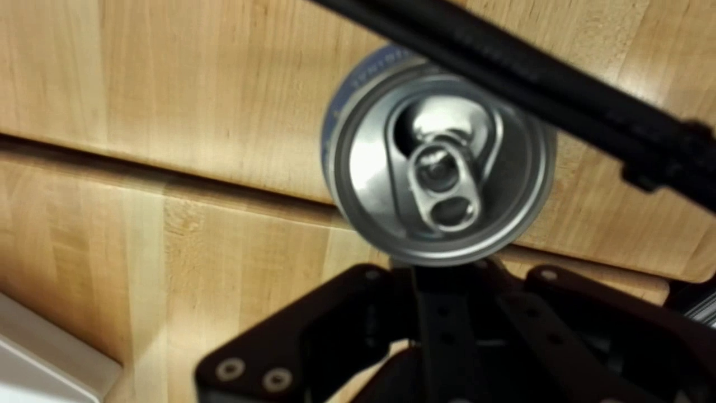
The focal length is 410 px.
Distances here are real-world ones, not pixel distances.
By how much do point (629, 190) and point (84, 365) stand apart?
0.365 metres

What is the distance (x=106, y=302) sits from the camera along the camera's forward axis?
11.53 inches

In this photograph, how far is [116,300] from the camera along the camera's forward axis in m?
0.291

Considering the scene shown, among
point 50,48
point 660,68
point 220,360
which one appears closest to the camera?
point 220,360

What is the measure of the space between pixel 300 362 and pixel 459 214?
0.171ft

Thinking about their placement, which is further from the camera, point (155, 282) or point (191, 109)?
point (155, 282)

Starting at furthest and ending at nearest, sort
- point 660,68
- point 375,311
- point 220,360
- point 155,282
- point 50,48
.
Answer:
point 155,282 > point 50,48 > point 660,68 > point 375,311 > point 220,360

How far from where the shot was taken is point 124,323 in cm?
29.8

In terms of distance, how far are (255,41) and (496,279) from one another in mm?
169

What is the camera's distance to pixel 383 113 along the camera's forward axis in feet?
0.334

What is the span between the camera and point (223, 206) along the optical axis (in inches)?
9.98

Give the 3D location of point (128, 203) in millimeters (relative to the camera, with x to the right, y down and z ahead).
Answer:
(-145, 1, 259)

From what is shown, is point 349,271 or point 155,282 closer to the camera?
point 349,271

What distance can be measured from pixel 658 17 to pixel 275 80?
7.29 inches

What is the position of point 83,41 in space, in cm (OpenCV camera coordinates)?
(-15.0, -8.7, 22.3)

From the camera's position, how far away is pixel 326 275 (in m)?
0.263

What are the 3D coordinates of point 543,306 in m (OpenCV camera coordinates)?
(0.045, 0.025, 0.099)

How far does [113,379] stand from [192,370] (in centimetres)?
5.6

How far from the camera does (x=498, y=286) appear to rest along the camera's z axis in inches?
4.51

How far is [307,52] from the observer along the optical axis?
0.695ft

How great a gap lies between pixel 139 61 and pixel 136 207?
0.090 m

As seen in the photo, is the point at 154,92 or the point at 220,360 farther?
the point at 154,92

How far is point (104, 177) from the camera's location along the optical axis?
25.4 cm
